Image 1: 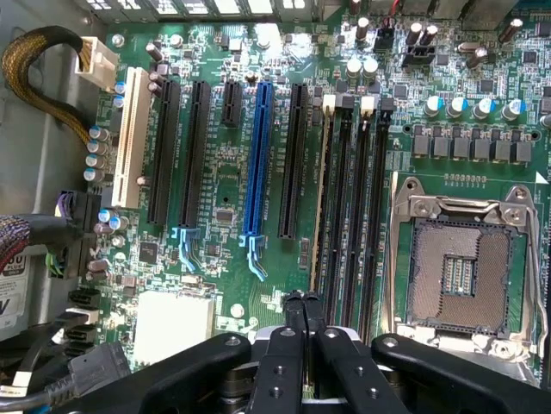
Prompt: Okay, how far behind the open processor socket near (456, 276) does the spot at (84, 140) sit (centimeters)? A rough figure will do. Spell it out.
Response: Four centimetres

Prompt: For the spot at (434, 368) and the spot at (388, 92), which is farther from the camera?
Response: The spot at (388, 92)

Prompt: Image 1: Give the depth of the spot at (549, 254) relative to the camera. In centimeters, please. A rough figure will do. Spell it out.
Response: Eighteen centimetres

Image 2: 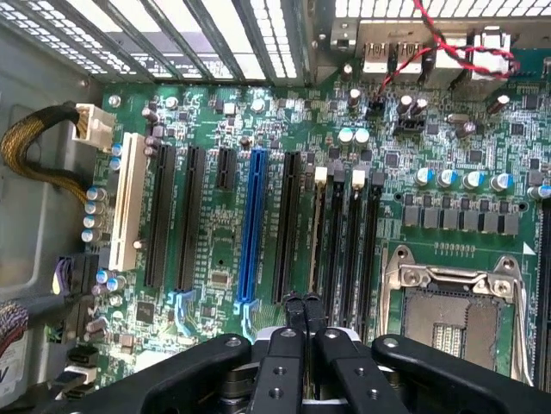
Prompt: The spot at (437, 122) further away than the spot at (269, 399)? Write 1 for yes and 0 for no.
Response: 1

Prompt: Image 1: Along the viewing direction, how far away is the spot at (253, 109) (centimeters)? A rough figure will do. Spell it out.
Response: Twenty-one centimetres

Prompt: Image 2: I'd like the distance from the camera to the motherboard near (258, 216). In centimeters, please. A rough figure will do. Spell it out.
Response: Twenty centimetres

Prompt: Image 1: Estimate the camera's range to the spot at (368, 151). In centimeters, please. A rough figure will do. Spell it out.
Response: Nineteen centimetres

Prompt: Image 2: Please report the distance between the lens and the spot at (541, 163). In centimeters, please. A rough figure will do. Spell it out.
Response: Eighteen centimetres

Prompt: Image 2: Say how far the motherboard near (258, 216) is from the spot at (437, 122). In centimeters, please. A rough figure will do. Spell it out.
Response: Twelve centimetres

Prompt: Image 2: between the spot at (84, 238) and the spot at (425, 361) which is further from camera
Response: The spot at (84, 238)

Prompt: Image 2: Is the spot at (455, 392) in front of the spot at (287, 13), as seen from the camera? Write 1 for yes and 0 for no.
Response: 1

